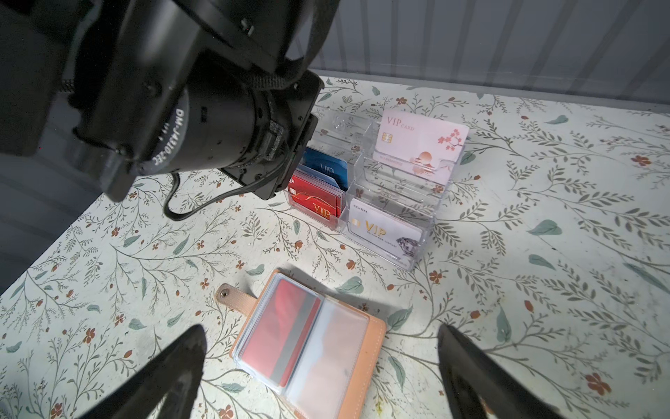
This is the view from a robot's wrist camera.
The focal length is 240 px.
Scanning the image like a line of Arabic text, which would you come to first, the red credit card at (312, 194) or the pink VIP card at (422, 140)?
The pink VIP card
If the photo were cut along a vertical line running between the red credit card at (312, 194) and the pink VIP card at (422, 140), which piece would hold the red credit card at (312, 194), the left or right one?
Left
